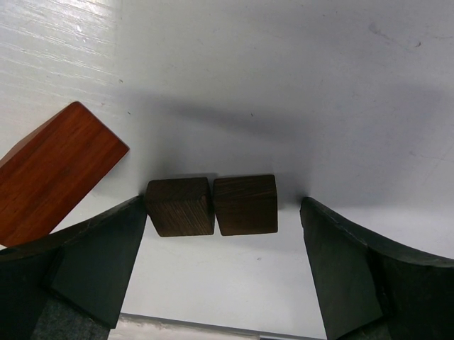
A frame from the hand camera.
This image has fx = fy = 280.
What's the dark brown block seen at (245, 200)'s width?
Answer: 29 mm
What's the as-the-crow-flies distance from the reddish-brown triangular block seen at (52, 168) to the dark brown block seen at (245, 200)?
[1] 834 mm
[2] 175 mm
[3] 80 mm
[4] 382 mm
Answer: 3
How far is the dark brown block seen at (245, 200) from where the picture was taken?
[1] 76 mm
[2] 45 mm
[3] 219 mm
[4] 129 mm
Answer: 4
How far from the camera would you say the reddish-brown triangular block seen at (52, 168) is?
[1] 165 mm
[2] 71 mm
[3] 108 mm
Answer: 3
